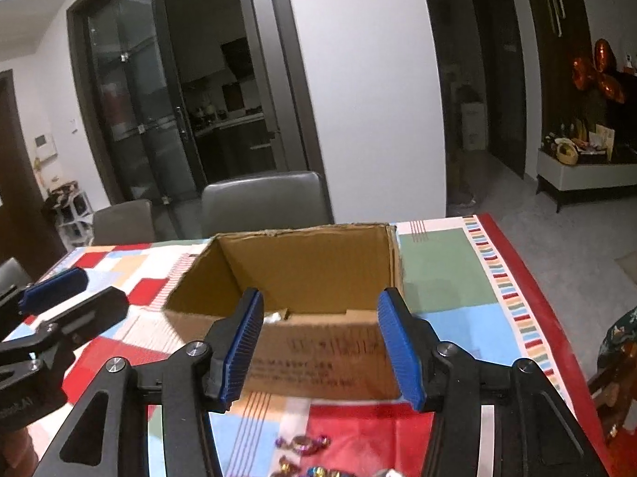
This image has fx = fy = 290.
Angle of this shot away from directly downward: 58 deg
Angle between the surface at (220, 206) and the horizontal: 61 deg
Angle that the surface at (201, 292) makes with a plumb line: 1 deg
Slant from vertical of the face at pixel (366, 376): 1 deg
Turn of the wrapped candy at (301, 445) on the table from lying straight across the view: 0 deg
